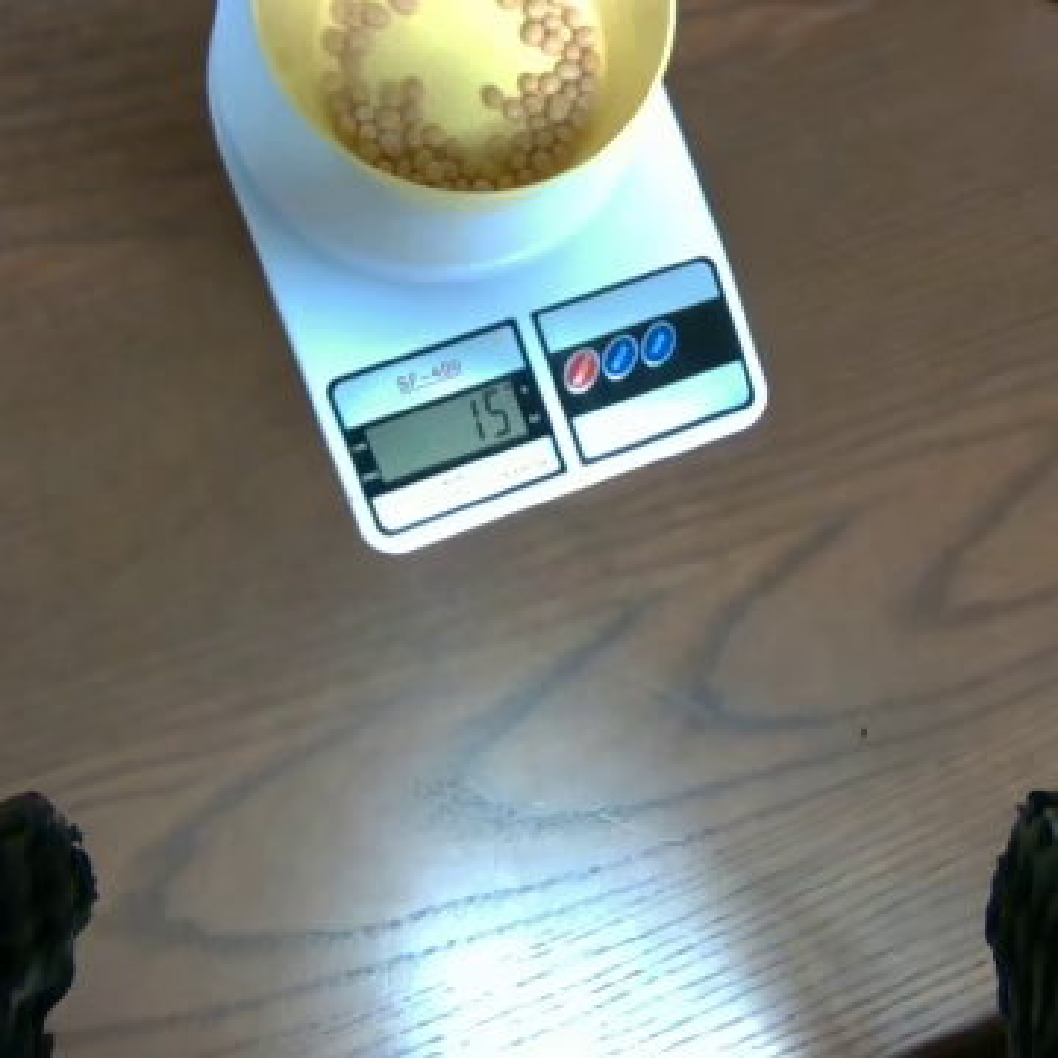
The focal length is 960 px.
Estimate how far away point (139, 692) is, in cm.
32.8
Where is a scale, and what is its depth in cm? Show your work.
Position in the image: (524, 351)
Endpoints: (274, 292), (683, 144)
Apparent size = √((683 - 274)² + (292 - 144)²) = 435 px
Real size ≈ 15.0 cm
Distance = focal length × real size / apparent size = 960 × 15.0 / 435 = 33.1 cm
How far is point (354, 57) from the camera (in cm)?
29.9
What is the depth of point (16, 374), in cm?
32.6
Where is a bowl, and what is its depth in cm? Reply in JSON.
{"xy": [454, 45], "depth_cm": 30.4}
